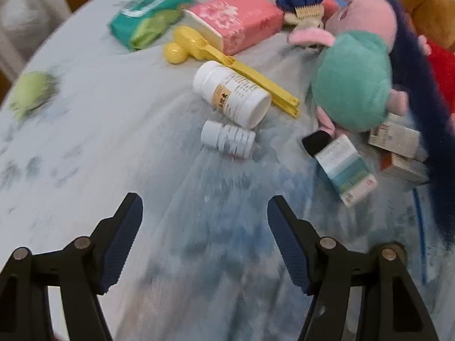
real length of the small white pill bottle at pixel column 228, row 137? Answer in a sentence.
Tip to tip, the small white pill bottle at pixel column 228, row 137 measures about 0.052 m.
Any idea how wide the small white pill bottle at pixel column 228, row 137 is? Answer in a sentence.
The small white pill bottle at pixel column 228, row 137 is approximately 0.029 m in width.
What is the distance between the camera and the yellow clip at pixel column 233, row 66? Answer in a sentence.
Relative to the camera, the yellow clip at pixel column 233, row 66 sits at a depth of 0.231 m.
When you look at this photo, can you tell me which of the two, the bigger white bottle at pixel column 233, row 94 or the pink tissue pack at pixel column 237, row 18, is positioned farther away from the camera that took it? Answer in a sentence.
Comparing how far the bigger white bottle at pixel column 233, row 94 and the pink tissue pack at pixel column 237, row 18 are from the camera, the farther is the pink tissue pack.
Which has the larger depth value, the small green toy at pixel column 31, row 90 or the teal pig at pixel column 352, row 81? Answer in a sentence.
Comparing how far the small green toy at pixel column 31, row 90 and the teal pig at pixel column 352, row 81 are from the camera, the farther is the small green toy.
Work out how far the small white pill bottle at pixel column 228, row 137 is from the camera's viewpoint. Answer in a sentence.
Along the camera's viewing axis, the small white pill bottle at pixel column 228, row 137 is 0.212 m out.
